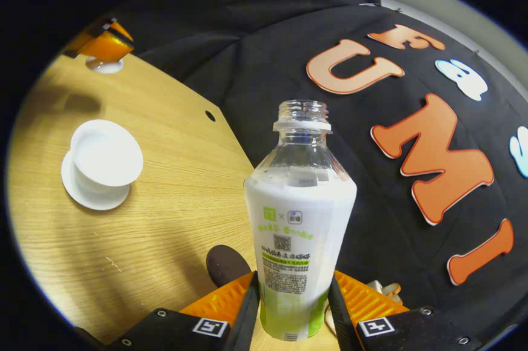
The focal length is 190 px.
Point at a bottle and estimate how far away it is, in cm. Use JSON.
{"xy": [299, 186], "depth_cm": 8.0}
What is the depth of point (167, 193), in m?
0.261
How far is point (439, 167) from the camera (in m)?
0.406
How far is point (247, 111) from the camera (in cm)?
58.9
